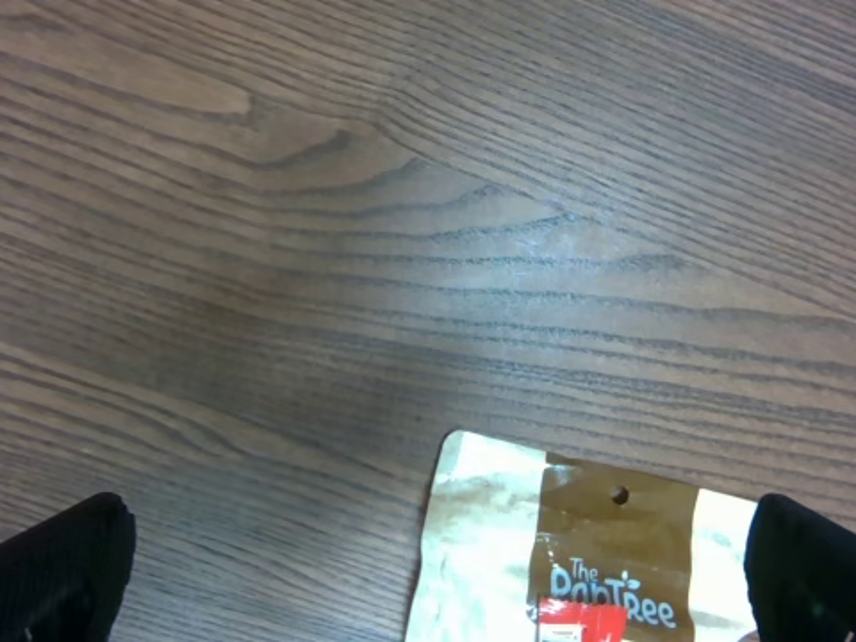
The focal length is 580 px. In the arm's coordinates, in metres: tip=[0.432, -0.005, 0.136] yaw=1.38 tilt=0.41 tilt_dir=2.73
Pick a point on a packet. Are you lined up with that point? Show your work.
Packet: pixel (555, 526)
Spot straight below the gripper: (397, 383)
Offset right in the image ≈ 0.067 m
Offset up in the image ≈ -0.062 m
Image right, in the arm's axes = (cos(yaw), sin(yaw)) = (cos(1.38), sin(1.38)) = (0.190, 0.982)
Image up, in the arm's axes = (-sin(yaw), cos(yaw)) = (-0.982, 0.190)
Move = offset right × image right + offset up × image up = 0.067 × (0.190, 0.982) + (-0.062) × (-0.982, 0.190) = (0.074, 0.054) m
New position = tip + move = (0.432, -0.005) + (0.074, 0.054) = (0.506, 0.049) m
Length of the move = √(0.074² + 0.054²) = 0.092 m
Lined up (within 0.02 m)? 0.092 ≥ 0.02, so no
